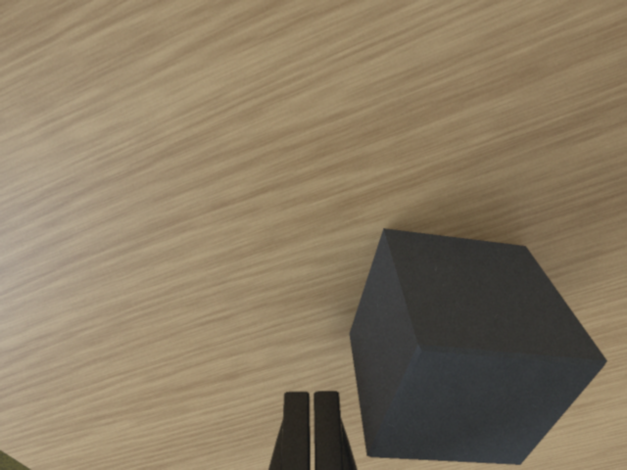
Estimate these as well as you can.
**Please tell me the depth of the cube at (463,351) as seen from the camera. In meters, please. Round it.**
Approximately 0.09 m.

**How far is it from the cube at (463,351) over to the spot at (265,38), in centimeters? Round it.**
Approximately 7 cm.

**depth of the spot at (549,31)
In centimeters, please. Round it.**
Approximately 9 cm.

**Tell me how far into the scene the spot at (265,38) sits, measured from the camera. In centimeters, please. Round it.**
Approximately 9 cm.

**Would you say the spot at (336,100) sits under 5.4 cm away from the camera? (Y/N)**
N.

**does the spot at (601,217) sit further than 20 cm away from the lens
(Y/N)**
N.

